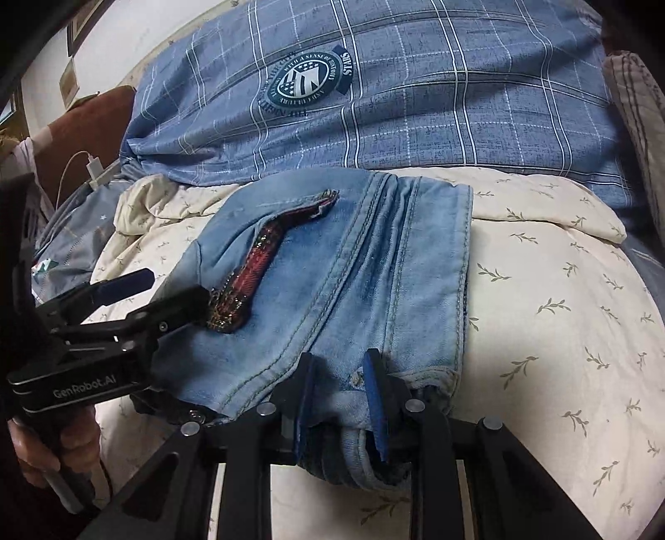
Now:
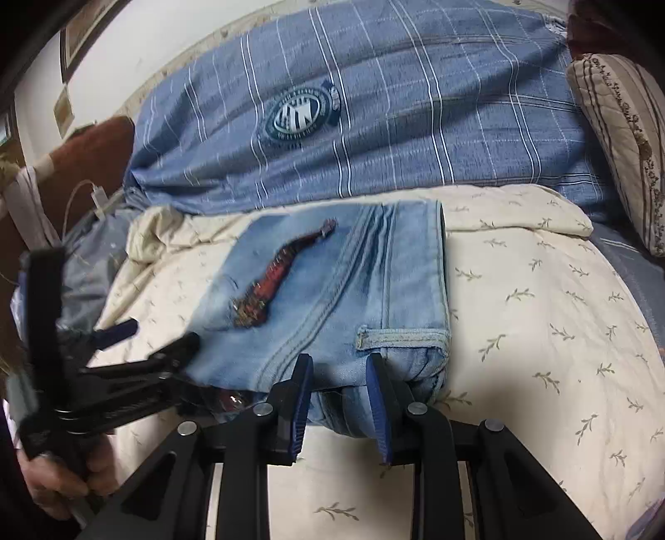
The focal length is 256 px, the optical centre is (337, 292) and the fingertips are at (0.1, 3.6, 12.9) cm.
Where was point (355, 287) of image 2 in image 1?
[355, 292]
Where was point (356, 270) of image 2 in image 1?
[359, 266]
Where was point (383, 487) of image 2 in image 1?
[361, 533]
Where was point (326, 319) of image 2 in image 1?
[315, 340]
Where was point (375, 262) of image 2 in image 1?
[384, 260]
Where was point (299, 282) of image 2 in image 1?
[285, 277]
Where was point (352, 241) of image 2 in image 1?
[356, 224]
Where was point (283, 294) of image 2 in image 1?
[264, 292]
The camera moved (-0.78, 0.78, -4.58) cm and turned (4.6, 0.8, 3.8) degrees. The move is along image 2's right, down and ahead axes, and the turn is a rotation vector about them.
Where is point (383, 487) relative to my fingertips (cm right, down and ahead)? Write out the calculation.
In image 1: (361, 533)
Lens distortion: too large to triangulate
Estimated depth: about 11.8 cm
Right of the camera: about 2.8 cm
Down from the camera: about 11.6 cm
From the fingertips = (right, down, depth) - fingertips = (2.8, 11.6, 11.8) - (0.1, 3.6, 12.9) = (2.7, 8.0, -1.1) cm
If I closed now, would that point be between the fingertips? no
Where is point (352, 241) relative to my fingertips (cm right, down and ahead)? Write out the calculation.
In image 1: (356, 224)
Lens distortion: small
With the camera's turn undone = (356, 224) rotated by (-4.6, -0.8, -3.8) degrees = (348, 245)
Parallax in x = 348 - 352 = -4 px, too small to triangulate
Estimated depth: about 19.6 cm
Right of the camera = (x - centre x) * depth / focal length = (352 - 337) * 19.6 / 256 = 1.1 cm
Down from the camera = (y - centre y) * depth / focal length = (241 - 292) * 19.6 / 256 = -3.9 cm
From the fingertips = (right, down, depth) - fingertips = (1.1, -3.9, 19.6) - (0.1, 3.6, 12.9) = (1.0, -7.5, 6.7) cm
If I closed now, would that point be between the fingertips? no
